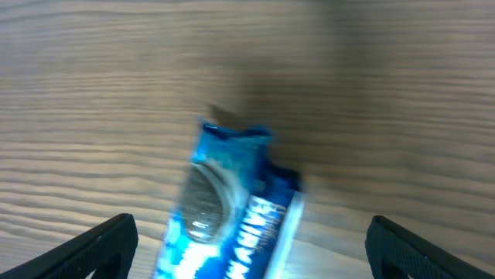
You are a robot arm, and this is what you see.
Straight-line range from the fingertips to the bright blue plastic biscuit wrapper: 0.058 m.
